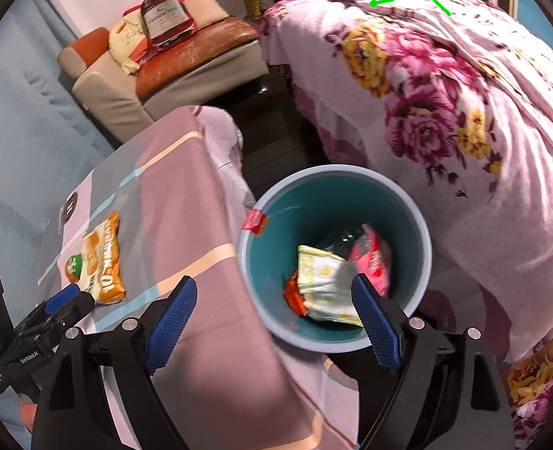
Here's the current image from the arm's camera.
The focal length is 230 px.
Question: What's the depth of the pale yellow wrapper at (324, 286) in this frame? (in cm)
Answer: 33.1 cm

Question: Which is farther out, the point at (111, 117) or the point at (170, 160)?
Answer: The point at (111, 117)

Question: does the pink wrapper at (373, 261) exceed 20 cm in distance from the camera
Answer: Yes

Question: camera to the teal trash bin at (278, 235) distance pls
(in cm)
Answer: 35.1 cm

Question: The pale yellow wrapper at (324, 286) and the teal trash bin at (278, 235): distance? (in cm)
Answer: 10.9 cm

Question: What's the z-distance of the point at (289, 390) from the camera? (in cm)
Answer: 15.9 cm

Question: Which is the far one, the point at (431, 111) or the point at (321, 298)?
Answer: The point at (321, 298)

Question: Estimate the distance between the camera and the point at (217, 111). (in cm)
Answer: 46.9 cm

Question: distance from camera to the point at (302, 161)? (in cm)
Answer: 90.9 cm

